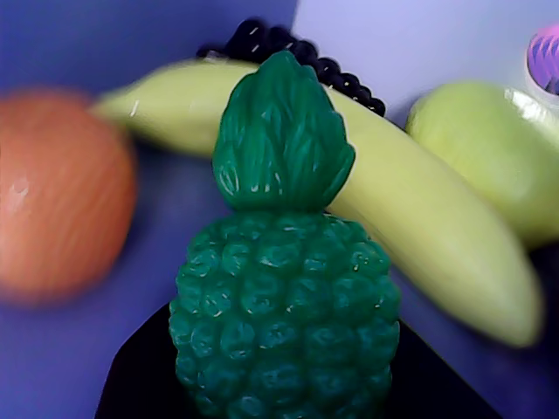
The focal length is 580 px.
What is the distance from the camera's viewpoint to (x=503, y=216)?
182 millimetres

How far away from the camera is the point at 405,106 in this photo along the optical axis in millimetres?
257

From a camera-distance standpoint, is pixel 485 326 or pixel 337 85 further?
pixel 337 85

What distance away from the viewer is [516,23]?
0.226 meters

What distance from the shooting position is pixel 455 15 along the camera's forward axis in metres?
0.239

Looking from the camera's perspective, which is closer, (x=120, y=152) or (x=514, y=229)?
(x=120, y=152)

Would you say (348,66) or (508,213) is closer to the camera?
(508,213)

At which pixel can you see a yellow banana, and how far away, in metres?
(428, 227), 0.160 metres

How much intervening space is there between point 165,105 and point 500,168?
0.352 feet

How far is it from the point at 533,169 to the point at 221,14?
145mm

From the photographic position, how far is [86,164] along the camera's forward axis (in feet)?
0.373

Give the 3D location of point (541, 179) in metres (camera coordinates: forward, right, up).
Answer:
(0.184, 0.080, 0.009)

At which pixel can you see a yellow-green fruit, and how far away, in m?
[489, 148], 0.188 m

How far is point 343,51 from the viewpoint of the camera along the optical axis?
27.0 centimetres

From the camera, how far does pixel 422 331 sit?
0.166 meters

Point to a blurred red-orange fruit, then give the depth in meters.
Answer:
[61, 193], 0.110 meters

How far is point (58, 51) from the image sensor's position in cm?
19.3

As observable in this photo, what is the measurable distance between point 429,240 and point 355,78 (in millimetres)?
123

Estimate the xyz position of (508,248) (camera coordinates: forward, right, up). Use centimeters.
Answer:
(15.7, 5.8, -1.2)

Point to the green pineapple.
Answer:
(284, 305)
